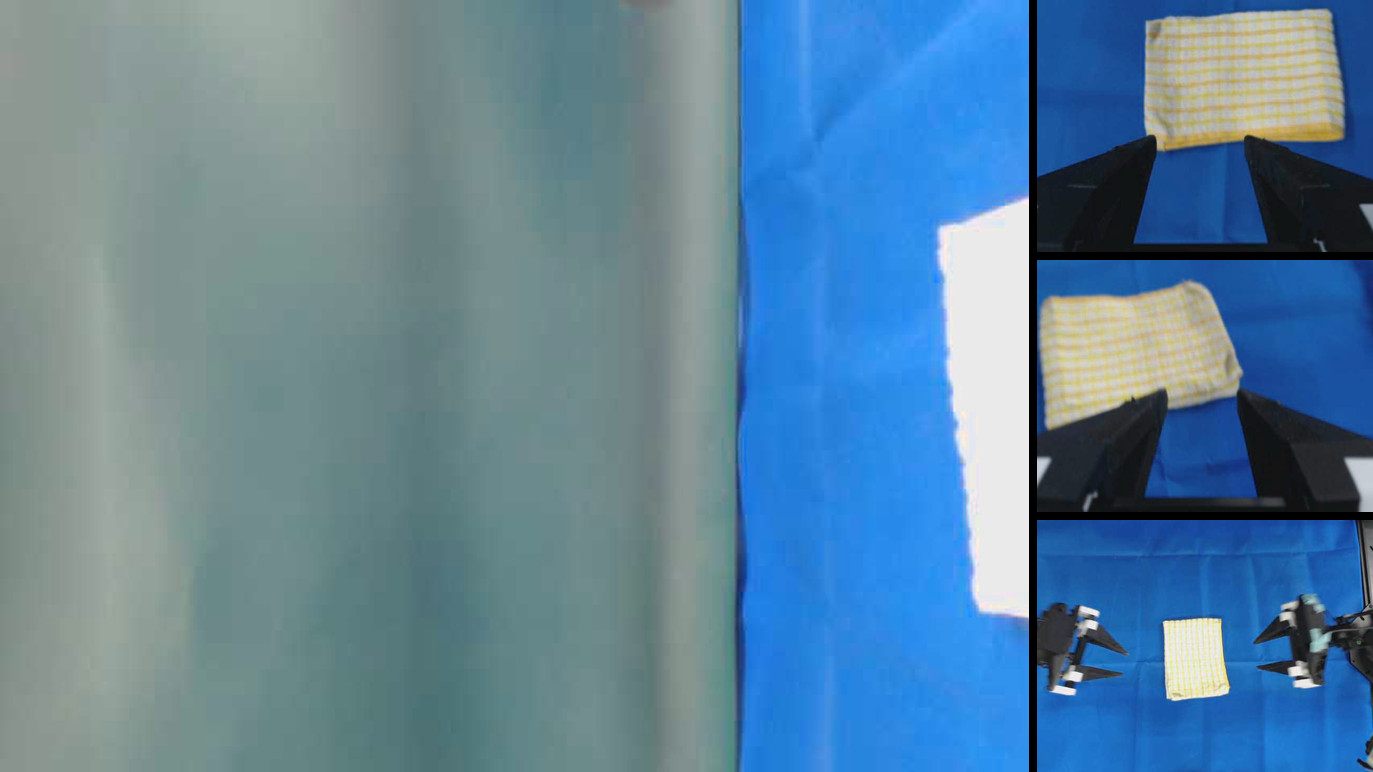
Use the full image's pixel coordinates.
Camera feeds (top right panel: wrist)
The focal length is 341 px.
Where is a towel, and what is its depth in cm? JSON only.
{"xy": [1244, 73], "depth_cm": 32.3}
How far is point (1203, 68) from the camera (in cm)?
32.7
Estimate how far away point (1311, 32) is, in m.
0.33
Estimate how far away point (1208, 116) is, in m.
0.31
